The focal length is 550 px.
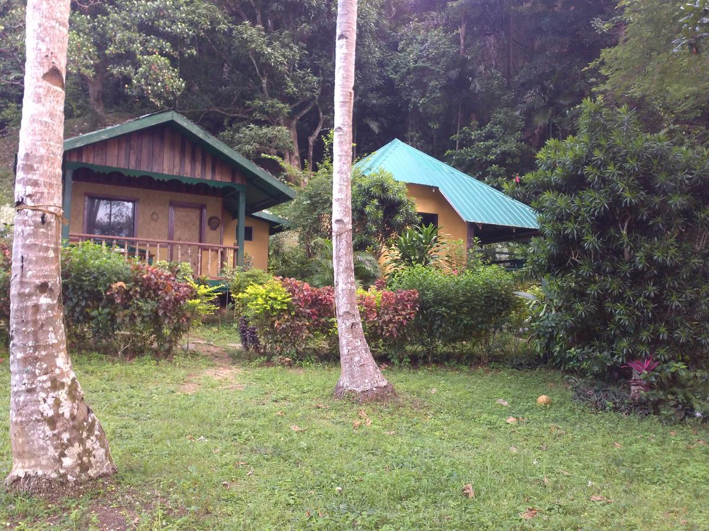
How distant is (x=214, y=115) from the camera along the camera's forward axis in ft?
89.8

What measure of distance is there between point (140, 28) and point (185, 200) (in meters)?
12.6

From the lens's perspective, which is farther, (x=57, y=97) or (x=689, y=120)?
(x=689, y=120)

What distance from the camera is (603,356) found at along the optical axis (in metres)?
6.63

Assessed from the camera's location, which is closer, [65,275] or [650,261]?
[650,261]

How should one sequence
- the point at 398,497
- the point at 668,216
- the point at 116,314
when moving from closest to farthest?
the point at 398,497
the point at 668,216
the point at 116,314

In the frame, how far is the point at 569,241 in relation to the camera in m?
6.80

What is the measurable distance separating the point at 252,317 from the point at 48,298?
200 inches

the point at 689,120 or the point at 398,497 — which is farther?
the point at 689,120

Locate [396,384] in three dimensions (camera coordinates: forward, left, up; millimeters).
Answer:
(7461, -569, -1627)

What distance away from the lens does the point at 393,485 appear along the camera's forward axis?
393cm

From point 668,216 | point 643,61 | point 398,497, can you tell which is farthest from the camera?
point 643,61

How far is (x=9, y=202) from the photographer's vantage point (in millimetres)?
20750

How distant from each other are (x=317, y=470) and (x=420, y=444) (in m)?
1.12

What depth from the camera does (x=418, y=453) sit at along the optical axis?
468 centimetres

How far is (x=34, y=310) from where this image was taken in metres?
3.57

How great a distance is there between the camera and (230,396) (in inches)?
253

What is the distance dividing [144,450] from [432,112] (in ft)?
86.3

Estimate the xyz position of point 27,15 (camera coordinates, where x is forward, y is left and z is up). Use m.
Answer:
(3.85, 2.31, 1.77)

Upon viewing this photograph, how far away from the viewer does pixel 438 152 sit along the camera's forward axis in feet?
98.4

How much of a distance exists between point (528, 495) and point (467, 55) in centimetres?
2738

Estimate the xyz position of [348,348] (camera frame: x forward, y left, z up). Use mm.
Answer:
(6496, 74, -987)

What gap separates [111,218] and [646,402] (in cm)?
1240
